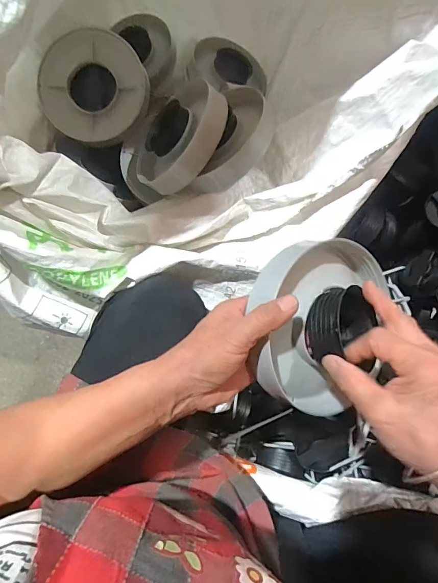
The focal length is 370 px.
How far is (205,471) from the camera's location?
442mm

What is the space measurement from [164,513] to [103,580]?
0.255 feet

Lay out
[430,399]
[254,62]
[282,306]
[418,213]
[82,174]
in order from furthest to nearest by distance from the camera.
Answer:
[254,62] > [418,213] > [82,174] > [282,306] > [430,399]

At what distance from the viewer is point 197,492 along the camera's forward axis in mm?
448

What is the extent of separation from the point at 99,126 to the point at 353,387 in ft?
1.682

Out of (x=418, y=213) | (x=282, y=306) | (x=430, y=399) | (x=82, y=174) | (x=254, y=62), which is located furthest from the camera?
(x=254, y=62)

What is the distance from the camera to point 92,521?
23.2 centimetres

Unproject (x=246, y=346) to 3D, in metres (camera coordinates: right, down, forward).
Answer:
(0.020, 0.041, 0.280)

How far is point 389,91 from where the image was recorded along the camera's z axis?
0.437 meters

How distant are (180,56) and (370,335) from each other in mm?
730

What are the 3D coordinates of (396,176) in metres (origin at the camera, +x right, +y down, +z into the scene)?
(0.252, -0.163, 0.530)

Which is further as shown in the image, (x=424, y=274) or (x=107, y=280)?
(x=424, y=274)

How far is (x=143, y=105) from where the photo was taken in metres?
0.563

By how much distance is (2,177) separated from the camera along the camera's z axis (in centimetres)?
34.7

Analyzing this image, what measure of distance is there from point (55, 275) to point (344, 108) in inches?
15.65

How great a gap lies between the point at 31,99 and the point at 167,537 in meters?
0.607

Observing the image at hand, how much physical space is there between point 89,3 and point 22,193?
696mm

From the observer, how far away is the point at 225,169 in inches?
19.09

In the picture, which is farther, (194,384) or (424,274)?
(424,274)

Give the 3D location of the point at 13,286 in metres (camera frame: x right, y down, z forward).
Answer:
(-0.250, -0.006, 0.455)

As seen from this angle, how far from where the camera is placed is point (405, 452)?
248mm

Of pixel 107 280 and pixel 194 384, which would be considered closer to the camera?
pixel 194 384

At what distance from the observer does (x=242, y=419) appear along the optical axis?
544 millimetres
